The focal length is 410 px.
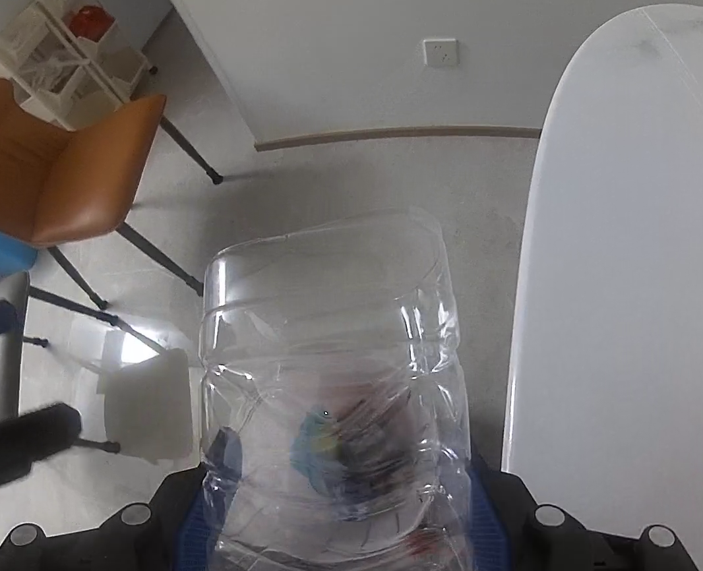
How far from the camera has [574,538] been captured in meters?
0.06

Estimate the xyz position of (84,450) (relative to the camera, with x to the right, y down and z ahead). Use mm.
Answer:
(-885, 518, 1049)

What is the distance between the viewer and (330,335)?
0.14m

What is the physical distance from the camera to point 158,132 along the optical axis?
1538mm

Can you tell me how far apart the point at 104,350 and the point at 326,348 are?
1.33 metres

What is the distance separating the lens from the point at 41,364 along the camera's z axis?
1.22m

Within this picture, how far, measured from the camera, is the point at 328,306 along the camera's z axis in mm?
148

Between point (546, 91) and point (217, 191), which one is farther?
point (217, 191)

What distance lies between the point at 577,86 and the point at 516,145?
3.216 feet

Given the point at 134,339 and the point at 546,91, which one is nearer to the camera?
the point at 546,91

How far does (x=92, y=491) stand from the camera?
0.98 metres

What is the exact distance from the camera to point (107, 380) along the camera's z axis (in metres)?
1.13

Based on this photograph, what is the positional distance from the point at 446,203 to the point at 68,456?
1467 mm

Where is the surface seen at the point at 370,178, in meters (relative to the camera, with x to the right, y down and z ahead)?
(0.059, -0.324, 1.202)

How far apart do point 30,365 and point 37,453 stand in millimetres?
1658

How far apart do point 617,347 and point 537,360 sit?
0.05m

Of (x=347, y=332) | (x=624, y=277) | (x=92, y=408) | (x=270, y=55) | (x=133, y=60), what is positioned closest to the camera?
(x=347, y=332)

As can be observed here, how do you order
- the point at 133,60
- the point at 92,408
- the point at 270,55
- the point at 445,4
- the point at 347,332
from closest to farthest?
the point at 347,332 → the point at 445,4 → the point at 270,55 → the point at 92,408 → the point at 133,60

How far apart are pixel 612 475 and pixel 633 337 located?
0.08 metres

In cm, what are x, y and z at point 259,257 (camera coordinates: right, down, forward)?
(-3.7, -1.2, 16.3)

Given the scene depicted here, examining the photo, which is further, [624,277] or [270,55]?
[270,55]

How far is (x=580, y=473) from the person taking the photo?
173 mm

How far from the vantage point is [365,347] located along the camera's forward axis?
13.8 centimetres
